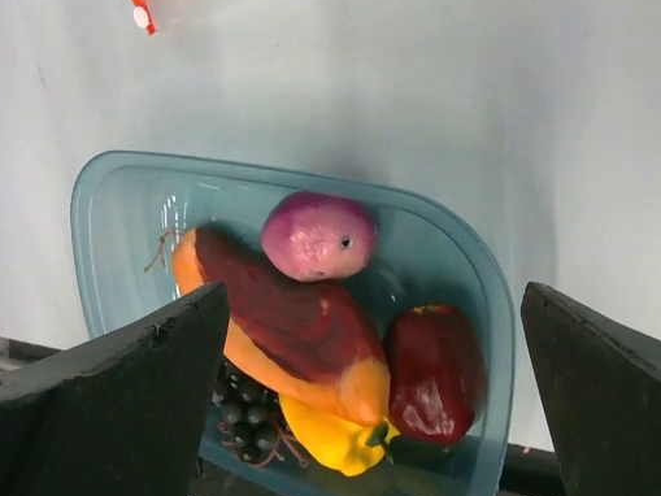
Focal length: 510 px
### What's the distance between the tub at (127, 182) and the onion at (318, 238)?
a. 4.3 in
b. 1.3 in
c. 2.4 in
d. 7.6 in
d. 7.6 in

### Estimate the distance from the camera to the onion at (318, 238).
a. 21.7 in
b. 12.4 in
b. 12.4 in

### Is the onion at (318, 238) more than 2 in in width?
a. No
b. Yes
b. Yes

